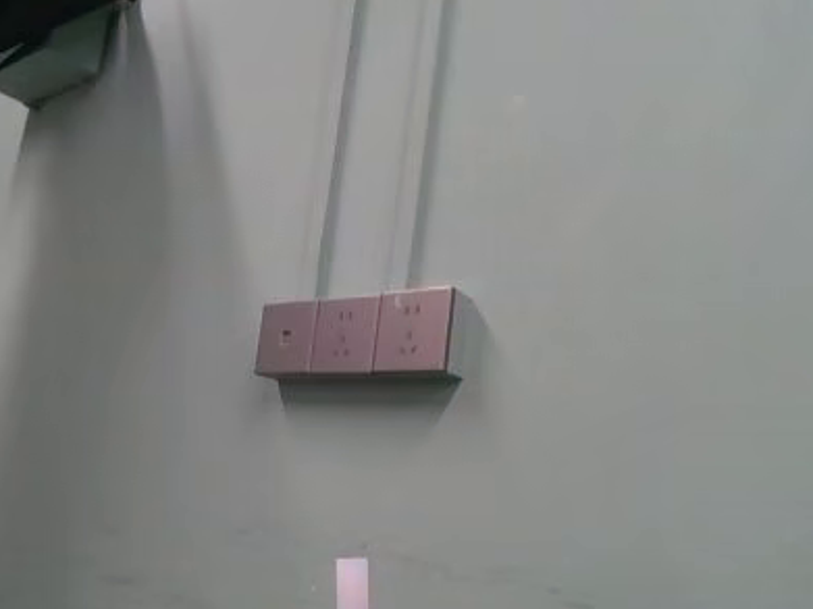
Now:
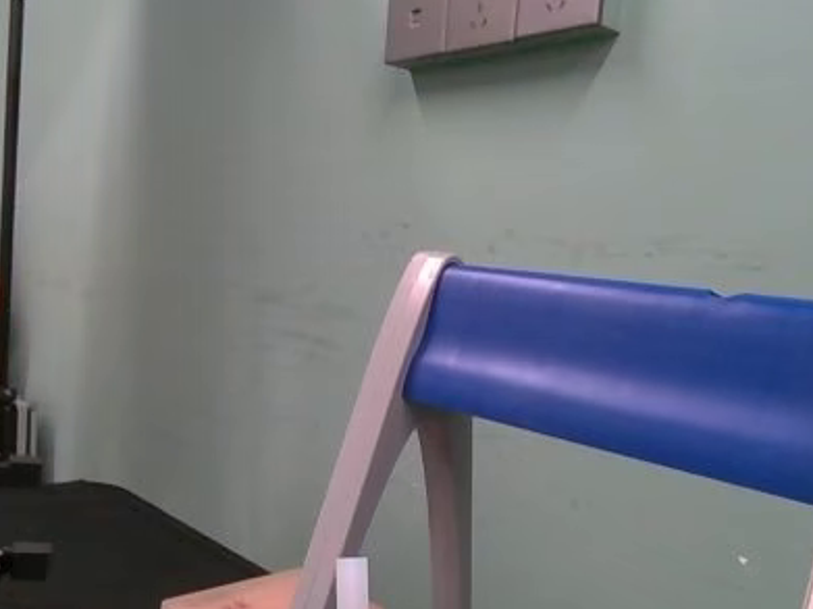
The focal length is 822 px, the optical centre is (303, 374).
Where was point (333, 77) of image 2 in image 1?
[206, 376]
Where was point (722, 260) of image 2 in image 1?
[554, 596]
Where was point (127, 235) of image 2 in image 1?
out of view
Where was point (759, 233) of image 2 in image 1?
[585, 575]
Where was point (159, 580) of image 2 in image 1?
out of view
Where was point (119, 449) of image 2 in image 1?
out of view
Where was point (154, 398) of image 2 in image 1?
out of view
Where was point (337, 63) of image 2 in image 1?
[211, 363]
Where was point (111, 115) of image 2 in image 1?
out of view
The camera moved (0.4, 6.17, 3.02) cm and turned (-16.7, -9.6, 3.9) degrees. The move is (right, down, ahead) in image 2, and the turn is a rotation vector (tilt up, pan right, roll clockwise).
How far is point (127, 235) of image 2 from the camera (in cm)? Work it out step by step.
Match in image 1: out of view, so can't triangulate
Depth ≈ 145.2 cm
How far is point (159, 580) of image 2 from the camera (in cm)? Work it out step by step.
Match in image 1: out of view, so can't triangulate
Depth ≈ 64.8 cm
